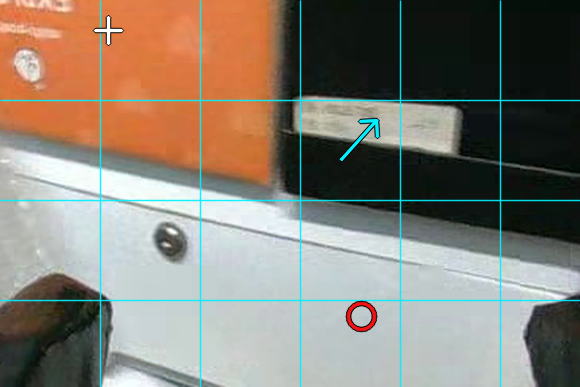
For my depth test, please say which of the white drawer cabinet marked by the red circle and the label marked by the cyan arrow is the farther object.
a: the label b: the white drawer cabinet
b
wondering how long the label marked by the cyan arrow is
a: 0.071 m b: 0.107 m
a
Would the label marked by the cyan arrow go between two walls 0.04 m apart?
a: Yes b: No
a
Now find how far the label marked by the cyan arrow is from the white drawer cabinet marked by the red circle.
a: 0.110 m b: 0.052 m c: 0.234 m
a
